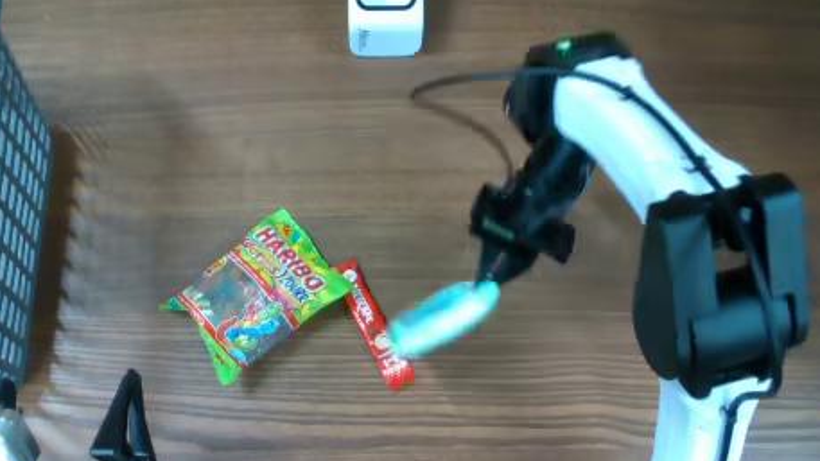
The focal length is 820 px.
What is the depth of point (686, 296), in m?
0.508
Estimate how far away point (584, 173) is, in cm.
72.7
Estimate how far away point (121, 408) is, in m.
0.563
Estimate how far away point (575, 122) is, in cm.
64.4
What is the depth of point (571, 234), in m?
0.796
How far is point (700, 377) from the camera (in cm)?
53.3
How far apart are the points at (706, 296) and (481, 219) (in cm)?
27.6
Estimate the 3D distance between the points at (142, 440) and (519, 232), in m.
0.380
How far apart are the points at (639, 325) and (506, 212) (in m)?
0.225
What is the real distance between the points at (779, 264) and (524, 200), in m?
0.268
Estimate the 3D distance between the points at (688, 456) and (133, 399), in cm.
40.5
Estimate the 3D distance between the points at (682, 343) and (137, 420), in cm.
37.6
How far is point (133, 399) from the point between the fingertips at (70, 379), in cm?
5.5
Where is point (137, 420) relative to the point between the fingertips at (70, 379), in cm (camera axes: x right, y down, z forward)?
5.5, 2.7, -1.9
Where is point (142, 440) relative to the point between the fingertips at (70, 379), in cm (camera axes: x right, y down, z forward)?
5.9, 4.0, -2.3
